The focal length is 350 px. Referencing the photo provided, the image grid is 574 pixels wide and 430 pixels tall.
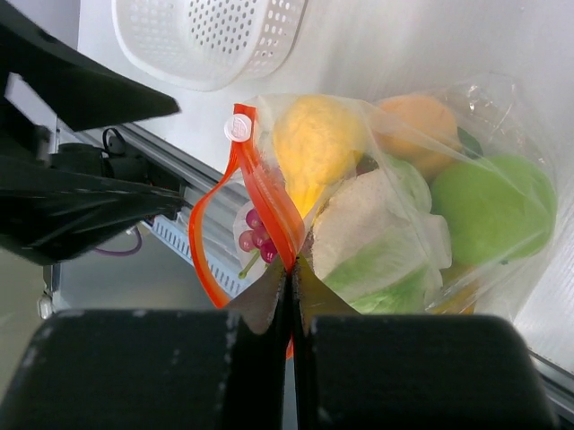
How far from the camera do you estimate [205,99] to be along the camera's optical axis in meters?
0.476

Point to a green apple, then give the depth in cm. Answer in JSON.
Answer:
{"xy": [489, 210], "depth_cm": 27.8}

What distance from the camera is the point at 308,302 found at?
0.087 m

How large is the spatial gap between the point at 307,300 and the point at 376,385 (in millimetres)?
60

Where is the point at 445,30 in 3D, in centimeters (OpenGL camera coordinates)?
(13.8, 15.9, -30.6)

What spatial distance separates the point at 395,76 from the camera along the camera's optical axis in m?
0.335

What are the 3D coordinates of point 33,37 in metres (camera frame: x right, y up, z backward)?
(-0.146, 0.098, -0.197)

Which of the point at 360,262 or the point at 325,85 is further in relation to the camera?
the point at 325,85

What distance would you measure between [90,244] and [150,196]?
1.97 inches

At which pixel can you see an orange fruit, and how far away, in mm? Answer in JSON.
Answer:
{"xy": [417, 121], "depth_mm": 321}

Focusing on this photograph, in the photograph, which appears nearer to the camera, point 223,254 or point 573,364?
point 573,364

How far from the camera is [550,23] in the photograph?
0.874ft

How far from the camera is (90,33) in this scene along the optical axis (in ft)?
2.029

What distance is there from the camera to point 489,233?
27.5 cm

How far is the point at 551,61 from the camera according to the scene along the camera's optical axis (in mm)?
270

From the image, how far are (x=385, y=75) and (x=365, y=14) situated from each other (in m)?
0.063

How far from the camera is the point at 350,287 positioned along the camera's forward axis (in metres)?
0.194

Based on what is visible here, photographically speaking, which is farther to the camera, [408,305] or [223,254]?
[223,254]

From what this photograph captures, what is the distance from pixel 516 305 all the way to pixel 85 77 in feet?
1.251
